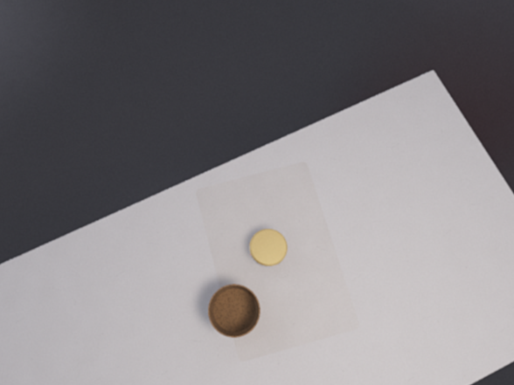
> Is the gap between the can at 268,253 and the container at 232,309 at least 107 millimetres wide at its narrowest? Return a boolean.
false
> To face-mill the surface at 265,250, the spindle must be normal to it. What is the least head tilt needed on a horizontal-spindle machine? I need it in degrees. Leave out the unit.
90
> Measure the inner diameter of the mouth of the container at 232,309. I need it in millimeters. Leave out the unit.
102
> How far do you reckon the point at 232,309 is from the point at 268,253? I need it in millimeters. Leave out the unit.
147
